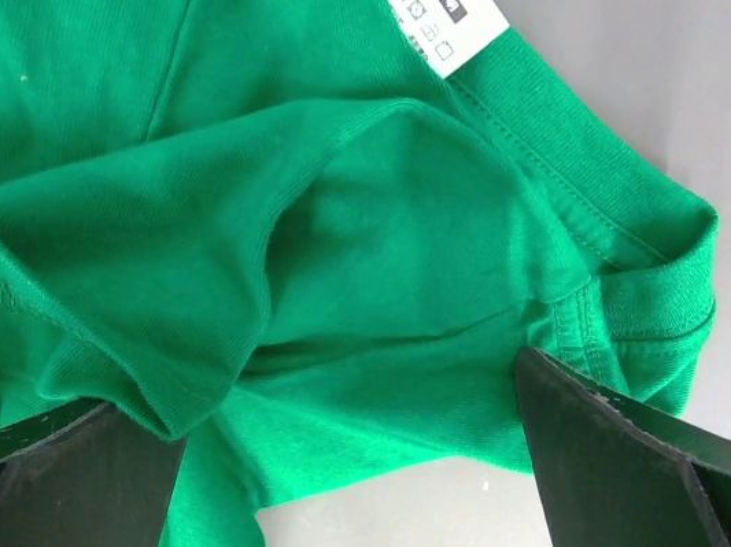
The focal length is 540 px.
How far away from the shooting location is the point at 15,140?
12.7 cm

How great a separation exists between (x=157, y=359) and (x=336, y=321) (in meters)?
0.046

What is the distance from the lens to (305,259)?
136 millimetres

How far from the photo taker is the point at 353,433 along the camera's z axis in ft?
0.513

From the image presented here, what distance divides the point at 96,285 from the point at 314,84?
6.8cm

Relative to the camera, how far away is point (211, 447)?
154mm

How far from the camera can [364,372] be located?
0.149m

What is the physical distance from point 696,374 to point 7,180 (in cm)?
20.8

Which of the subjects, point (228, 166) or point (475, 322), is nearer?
point (228, 166)

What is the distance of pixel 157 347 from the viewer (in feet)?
0.401

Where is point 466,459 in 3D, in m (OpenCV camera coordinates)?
(0.034, 0.063, 0.179)

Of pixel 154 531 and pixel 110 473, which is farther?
pixel 154 531

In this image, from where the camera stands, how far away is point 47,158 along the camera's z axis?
0.128 meters

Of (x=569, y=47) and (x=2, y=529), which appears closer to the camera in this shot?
(x=2, y=529)

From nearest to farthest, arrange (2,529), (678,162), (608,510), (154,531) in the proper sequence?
1. (2,529)
2. (608,510)
3. (154,531)
4. (678,162)

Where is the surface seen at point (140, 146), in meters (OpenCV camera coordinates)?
(-0.051, -0.029, 0.121)

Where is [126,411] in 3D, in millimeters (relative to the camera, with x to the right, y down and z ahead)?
(-47, 27, 105)

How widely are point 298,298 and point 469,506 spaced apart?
108 millimetres

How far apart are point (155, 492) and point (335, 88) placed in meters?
0.101

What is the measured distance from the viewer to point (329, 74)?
12.5cm

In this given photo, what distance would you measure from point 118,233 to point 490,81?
0.311ft

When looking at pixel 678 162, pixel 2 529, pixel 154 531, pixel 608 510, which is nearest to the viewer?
pixel 2 529

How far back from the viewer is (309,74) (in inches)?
4.92
